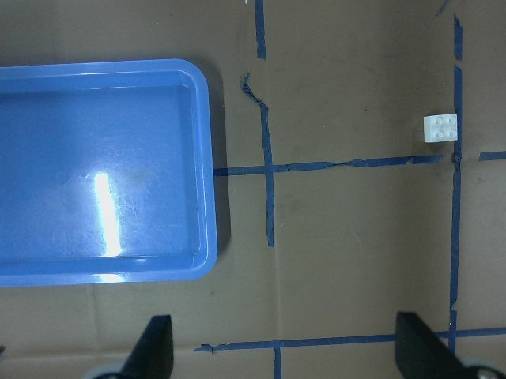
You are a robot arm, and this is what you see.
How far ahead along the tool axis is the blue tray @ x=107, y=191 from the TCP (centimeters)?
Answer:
about 31.3 centimeters
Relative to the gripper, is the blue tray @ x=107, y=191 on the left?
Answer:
yep
